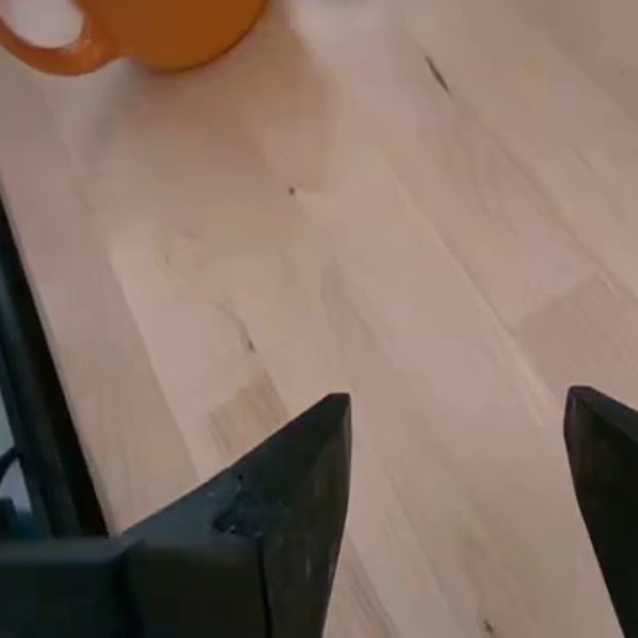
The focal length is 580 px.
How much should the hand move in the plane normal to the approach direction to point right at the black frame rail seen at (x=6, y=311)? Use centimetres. 21.4 centimetres to the left and 4.2 centimetres down.
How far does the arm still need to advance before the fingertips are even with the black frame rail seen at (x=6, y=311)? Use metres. 0.179 metres.
